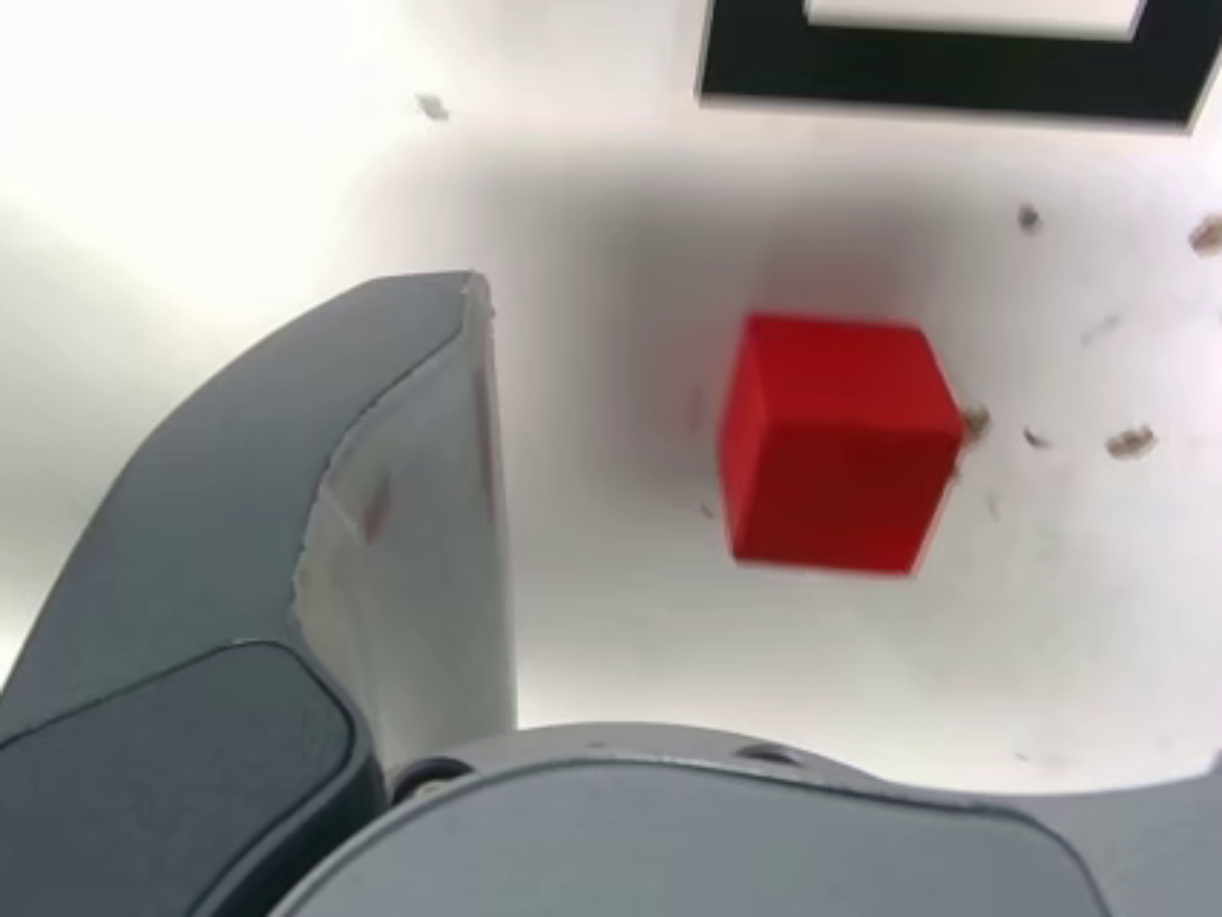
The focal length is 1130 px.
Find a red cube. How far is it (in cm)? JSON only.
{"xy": [843, 421], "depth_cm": 22.0}
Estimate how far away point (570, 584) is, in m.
0.303
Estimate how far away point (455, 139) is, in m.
0.231
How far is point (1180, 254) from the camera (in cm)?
23.5
